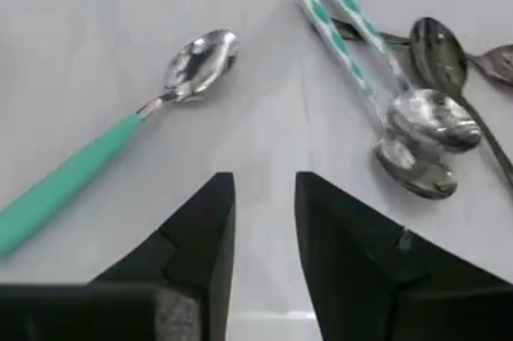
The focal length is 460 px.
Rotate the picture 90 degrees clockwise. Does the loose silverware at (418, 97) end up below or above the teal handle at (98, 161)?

below

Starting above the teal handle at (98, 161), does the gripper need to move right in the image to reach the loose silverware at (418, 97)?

yes

